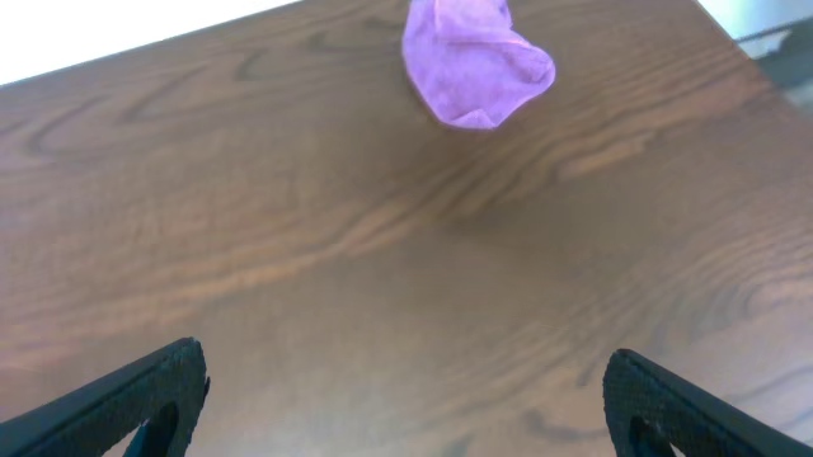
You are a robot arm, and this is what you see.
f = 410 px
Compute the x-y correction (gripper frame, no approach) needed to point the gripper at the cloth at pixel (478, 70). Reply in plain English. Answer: The end effector points straight at the cloth at pixel (478, 70) after shifting 2.9 inches right and 1.7 inches up.
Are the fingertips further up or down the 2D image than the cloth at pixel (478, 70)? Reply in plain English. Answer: The fingertips are further down in the 2D image.
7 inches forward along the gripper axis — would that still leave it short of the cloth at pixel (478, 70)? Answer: yep
